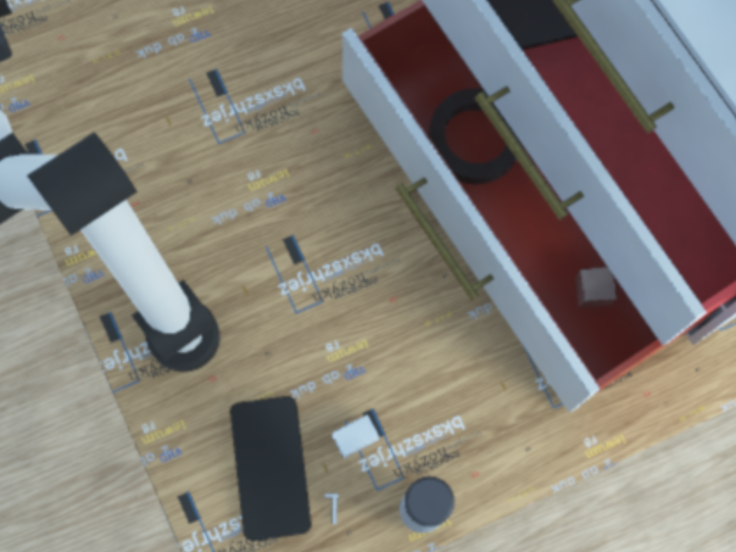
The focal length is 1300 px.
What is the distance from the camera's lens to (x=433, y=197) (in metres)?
1.499

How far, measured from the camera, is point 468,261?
152.3 centimetres

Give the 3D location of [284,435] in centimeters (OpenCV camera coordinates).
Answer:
(-9.4, 18.2, 148.5)

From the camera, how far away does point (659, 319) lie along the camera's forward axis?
4.344 ft

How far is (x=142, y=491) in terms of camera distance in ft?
7.612

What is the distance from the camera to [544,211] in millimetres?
1550

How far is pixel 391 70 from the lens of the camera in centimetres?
159.0

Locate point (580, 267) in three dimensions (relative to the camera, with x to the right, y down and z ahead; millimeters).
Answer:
(253, -11, 1534)

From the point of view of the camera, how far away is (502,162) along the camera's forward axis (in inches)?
60.58

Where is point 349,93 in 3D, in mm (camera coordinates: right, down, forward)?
(-21, -221, 1596)

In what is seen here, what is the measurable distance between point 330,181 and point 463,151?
164mm

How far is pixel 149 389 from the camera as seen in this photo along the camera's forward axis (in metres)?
1.504

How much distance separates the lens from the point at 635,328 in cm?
151.7
